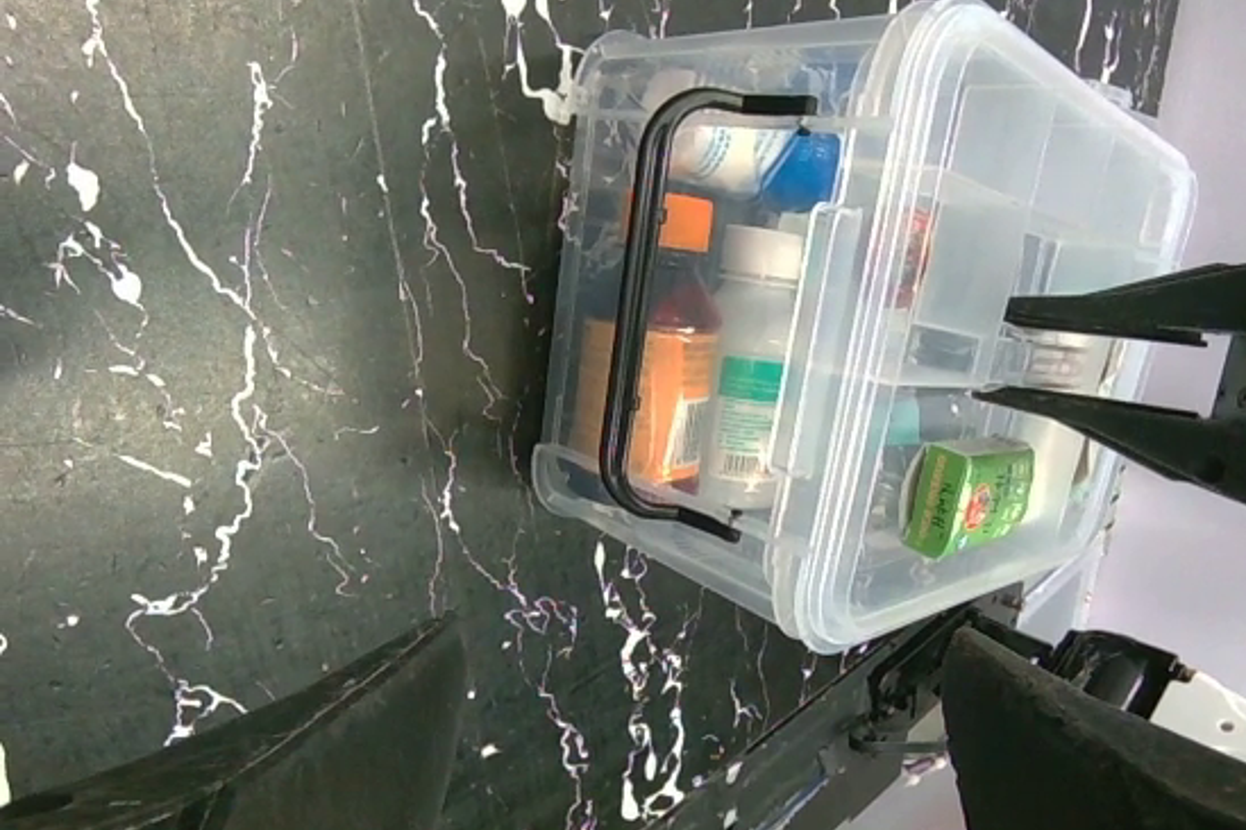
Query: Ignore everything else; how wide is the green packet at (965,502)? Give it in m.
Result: Roughly 0.034 m.
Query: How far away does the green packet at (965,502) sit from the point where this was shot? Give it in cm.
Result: 27.3 cm from the camera.
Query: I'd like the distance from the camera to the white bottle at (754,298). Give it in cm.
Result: About 29.0 cm from the camera.
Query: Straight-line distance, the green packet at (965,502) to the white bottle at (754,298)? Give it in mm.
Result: It's about 94 mm.
